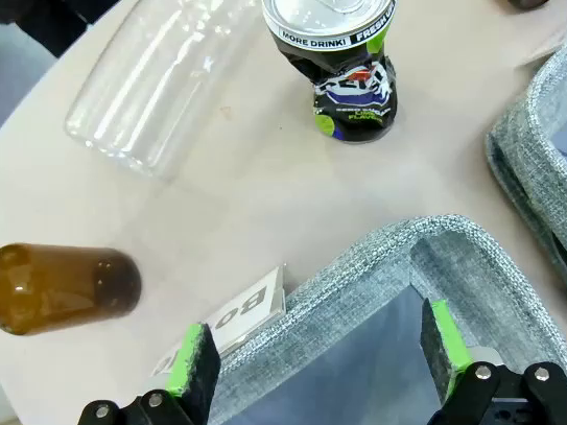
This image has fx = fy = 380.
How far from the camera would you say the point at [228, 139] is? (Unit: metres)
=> approximately 0.271 metres
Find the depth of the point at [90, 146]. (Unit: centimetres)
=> approximately 29.9 centimetres
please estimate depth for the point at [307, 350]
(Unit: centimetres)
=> approximately 23.6 centimetres
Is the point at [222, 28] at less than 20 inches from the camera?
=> yes
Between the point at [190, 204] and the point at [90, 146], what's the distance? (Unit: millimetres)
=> approximately 117 millimetres
